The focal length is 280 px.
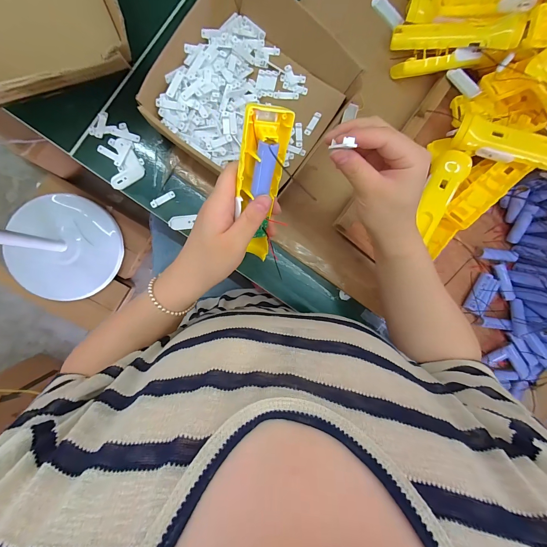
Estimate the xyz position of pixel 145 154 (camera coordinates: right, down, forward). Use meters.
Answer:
(-0.185, -0.173, 0.401)

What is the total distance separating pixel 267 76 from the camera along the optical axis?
403 millimetres

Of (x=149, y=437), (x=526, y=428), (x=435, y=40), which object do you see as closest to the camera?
(x=149, y=437)

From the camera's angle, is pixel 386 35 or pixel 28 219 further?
pixel 28 219

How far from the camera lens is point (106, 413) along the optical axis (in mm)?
209

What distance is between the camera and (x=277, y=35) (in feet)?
1.30

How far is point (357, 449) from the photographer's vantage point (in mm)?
177

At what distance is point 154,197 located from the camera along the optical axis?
0.41m

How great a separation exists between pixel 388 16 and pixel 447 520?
0.60m

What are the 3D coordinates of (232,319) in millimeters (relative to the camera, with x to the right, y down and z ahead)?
(-41, 46, 280)

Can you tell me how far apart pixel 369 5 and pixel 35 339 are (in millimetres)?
1317

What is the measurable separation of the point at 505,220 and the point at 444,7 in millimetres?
326

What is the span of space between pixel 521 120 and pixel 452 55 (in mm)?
141

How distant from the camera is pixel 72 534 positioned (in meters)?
0.14

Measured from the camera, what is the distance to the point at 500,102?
1.354 feet

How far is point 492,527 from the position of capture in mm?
155

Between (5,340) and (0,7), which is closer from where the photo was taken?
(0,7)

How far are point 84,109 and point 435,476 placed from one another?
1.822ft

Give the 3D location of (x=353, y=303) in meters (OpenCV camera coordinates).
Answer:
(0.132, 0.049, 0.456)

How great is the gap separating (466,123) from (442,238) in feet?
0.52

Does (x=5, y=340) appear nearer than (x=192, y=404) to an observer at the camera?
No

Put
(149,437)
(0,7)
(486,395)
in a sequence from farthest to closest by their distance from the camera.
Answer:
1. (0,7)
2. (486,395)
3. (149,437)

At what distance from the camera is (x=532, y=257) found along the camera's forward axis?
0.43 m
